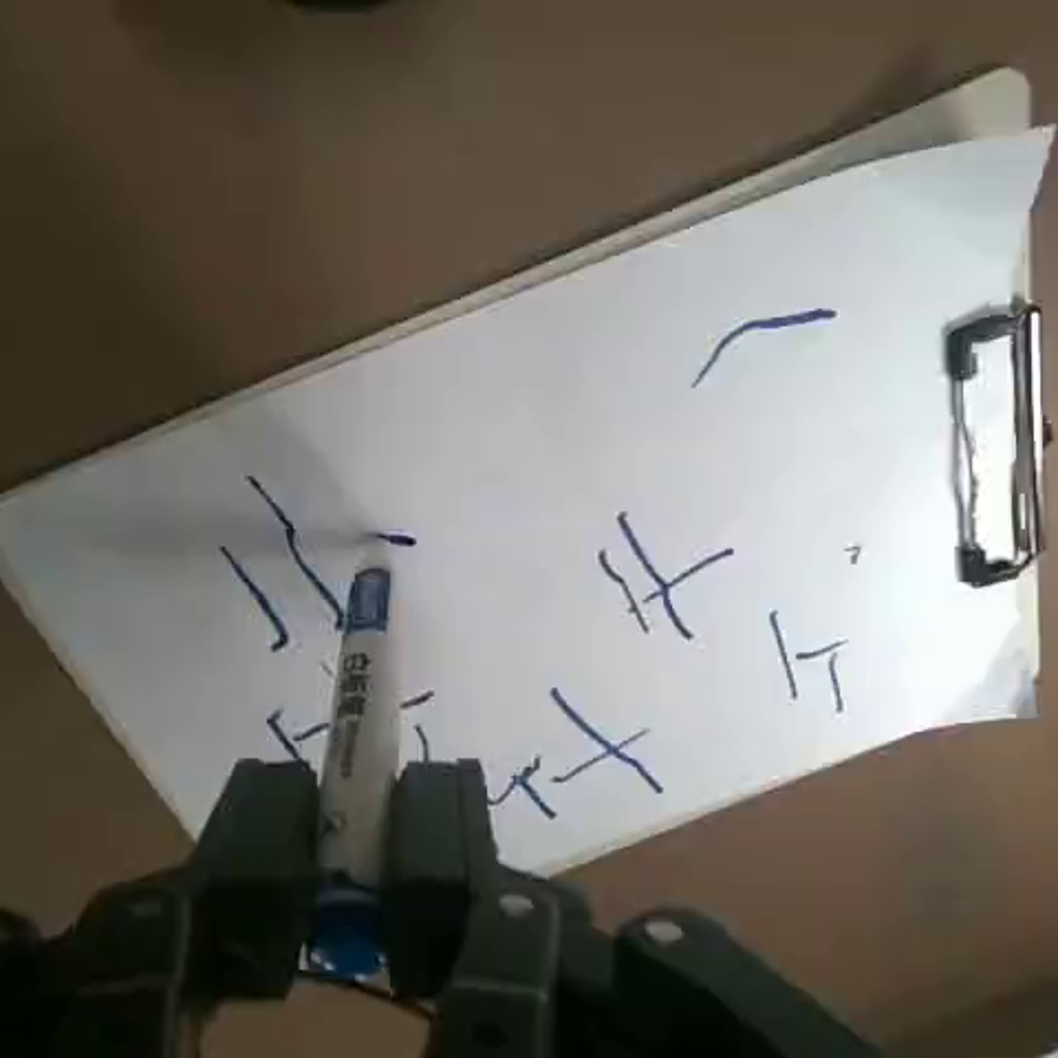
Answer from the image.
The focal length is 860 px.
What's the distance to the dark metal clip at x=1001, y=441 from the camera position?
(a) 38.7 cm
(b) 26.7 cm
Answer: b
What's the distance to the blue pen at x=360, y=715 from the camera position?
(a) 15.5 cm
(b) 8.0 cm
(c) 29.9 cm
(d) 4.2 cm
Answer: a
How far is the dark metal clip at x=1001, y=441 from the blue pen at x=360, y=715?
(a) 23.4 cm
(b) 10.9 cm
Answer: a
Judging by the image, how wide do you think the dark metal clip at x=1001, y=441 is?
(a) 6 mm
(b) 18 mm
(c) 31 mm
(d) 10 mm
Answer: c
